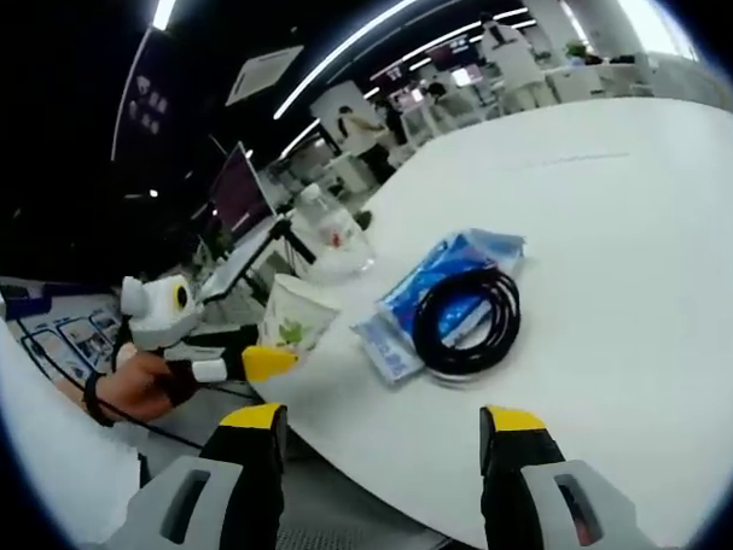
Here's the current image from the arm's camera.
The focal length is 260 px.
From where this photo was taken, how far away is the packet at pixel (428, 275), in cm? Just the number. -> 29.2
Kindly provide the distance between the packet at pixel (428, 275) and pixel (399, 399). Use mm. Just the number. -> 143
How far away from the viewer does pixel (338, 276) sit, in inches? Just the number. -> 20.4
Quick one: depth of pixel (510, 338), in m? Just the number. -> 0.187
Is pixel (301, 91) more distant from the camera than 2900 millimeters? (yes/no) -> Yes
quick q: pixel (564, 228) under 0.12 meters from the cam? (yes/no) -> No
